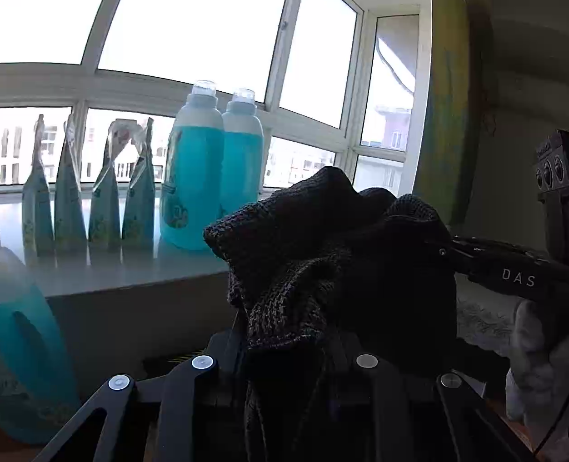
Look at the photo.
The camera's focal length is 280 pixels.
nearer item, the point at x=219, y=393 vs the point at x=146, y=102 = point at x=219, y=393
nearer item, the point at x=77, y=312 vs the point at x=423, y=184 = point at x=77, y=312
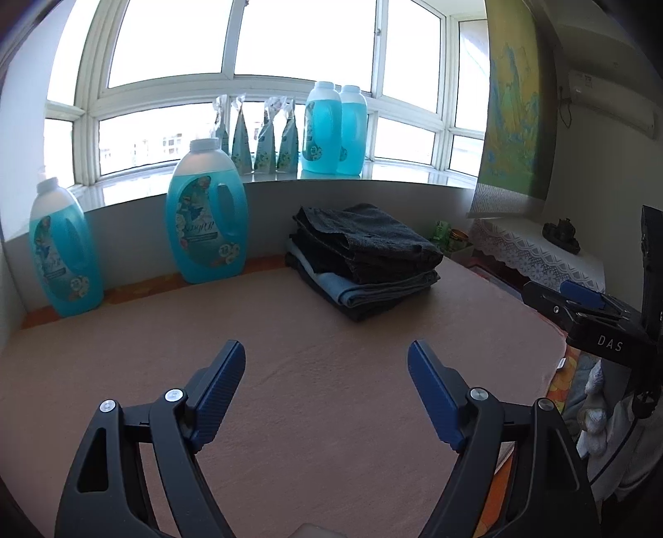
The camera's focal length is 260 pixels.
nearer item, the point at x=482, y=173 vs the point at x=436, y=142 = point at x=482, y=173
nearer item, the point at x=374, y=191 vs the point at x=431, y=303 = point at x=431, y=303
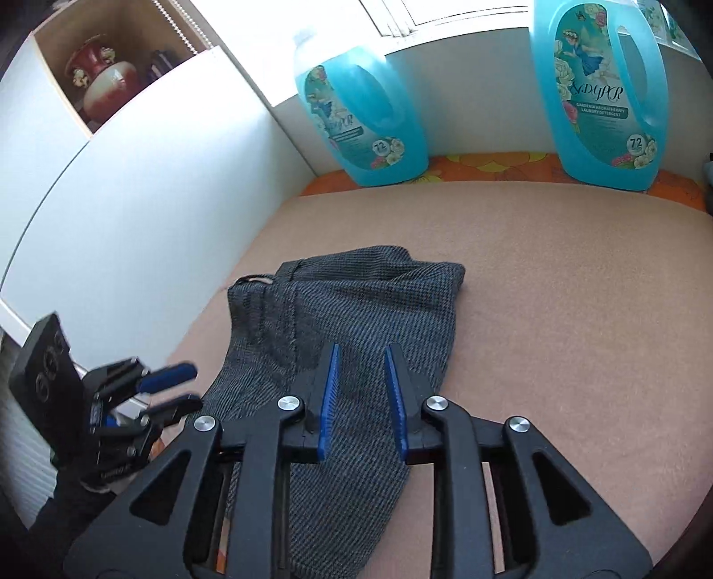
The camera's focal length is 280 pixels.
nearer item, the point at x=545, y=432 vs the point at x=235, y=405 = point at x=545, y=432
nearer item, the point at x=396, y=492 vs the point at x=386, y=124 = point at x=396, y=492
